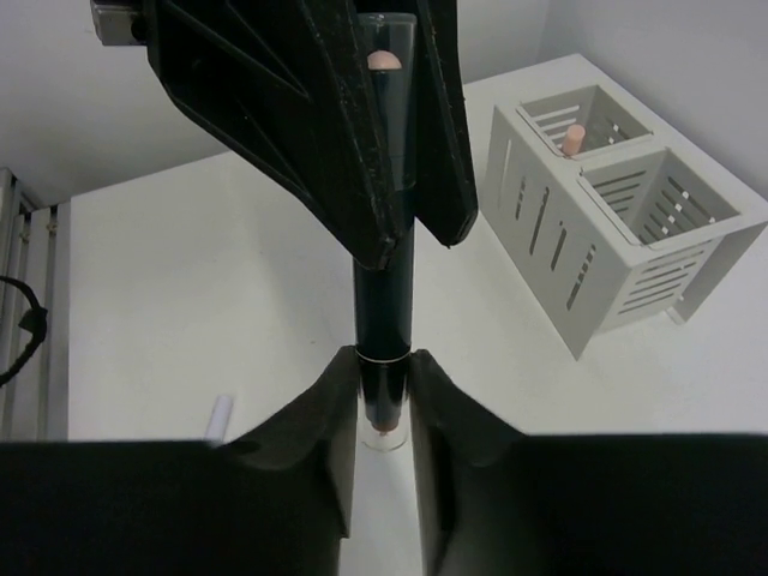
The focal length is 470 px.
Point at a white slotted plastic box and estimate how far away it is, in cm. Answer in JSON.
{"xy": [612, 229], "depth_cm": 30.5}
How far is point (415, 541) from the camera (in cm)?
32.0
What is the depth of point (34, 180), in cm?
62.1
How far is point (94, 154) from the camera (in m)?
0.627
